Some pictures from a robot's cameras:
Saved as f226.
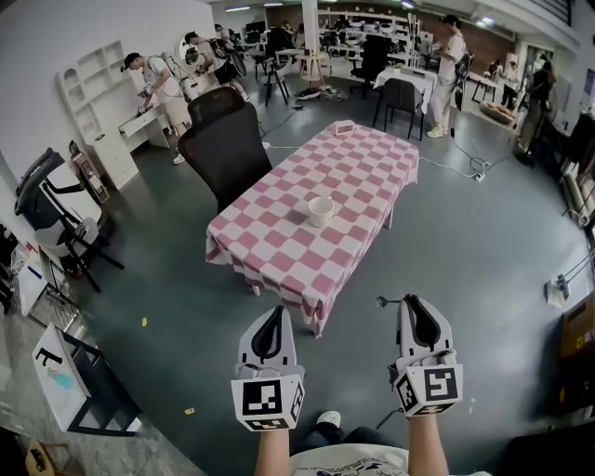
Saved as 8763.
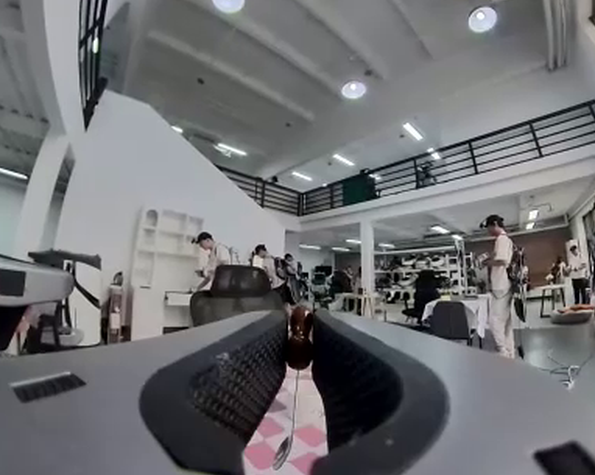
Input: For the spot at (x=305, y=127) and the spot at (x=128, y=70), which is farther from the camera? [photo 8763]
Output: The spot at (x=305, y=127).
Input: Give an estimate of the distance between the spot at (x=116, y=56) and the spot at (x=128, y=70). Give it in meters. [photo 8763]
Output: 0.45 m.
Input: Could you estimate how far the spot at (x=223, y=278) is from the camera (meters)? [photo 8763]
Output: 1.27 m.
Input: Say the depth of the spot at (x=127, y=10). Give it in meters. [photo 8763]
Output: 2.49 m.
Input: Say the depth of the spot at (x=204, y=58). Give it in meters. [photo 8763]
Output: 4.63 m.
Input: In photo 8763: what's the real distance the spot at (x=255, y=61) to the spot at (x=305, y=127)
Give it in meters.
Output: 2.83 m.
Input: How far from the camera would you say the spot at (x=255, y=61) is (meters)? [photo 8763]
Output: 4.90 m.
